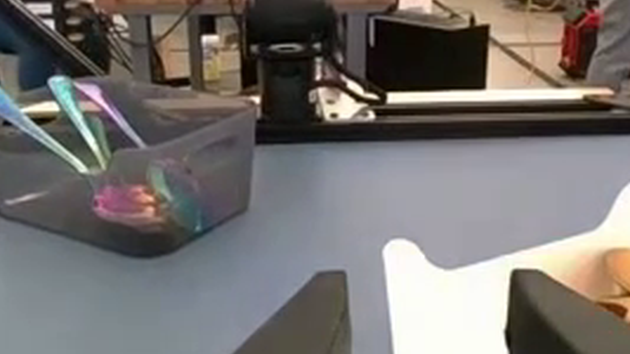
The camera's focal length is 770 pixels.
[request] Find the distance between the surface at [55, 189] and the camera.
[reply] Roughly 54.4 cm
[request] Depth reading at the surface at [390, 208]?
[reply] Roughly 60.1 cm
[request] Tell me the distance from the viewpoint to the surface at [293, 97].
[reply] Roughly 76.6 cm
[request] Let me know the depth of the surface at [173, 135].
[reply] Roughly 63.6 cm
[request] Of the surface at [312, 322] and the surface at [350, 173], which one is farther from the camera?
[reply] The surface at [350, 173]
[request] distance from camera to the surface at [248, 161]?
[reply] Roughly 58.2 cm
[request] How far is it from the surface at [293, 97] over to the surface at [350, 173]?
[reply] Roughly 12.6 cm
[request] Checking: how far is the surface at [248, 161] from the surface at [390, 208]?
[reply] Roughly 11.7 cm
